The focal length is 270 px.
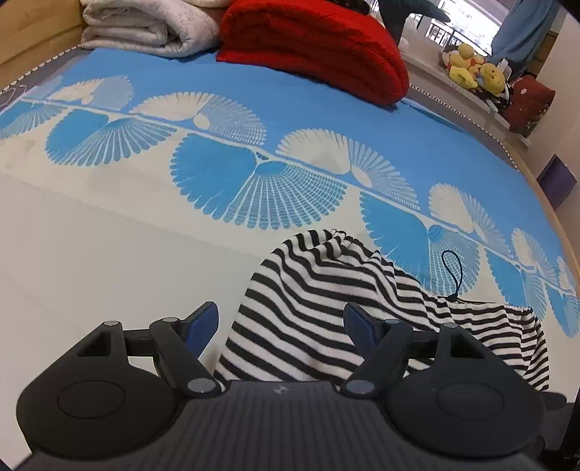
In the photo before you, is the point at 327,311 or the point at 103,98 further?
the point at 103,98

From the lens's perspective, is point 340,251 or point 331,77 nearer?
point 340,251

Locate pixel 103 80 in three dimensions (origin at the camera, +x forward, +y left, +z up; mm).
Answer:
(468, 447, 404)

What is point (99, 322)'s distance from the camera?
0.210 metres

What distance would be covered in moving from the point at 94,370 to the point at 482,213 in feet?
2.315

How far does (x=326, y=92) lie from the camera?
0.659 meters

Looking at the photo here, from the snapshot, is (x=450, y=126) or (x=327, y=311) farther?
(x=450, y=126)

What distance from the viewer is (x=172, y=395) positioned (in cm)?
5.4

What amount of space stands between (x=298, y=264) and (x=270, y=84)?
21.46 inches

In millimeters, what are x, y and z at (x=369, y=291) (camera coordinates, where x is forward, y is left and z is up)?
(239, -79, -45)

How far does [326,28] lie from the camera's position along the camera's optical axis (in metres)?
0.521

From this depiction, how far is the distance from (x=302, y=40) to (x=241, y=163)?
1.530 ft

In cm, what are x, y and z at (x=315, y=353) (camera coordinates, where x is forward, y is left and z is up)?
(21.0, -2.7, -9.2)

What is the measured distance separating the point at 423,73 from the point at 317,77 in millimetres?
684

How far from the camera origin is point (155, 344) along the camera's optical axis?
80mm

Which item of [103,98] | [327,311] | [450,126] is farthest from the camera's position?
[450,126]

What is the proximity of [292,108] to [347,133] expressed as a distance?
0.427 feet

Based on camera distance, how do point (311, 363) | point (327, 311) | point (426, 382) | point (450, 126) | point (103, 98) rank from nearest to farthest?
point (426, 382) → point (311, 363) → point (327, 311) → point (103, 98) → point (450, 126)

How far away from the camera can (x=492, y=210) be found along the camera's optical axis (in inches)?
21.50

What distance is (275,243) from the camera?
0.319 meters

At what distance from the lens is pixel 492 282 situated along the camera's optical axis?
0.387m

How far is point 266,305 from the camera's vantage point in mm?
223

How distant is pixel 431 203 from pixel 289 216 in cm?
30.4
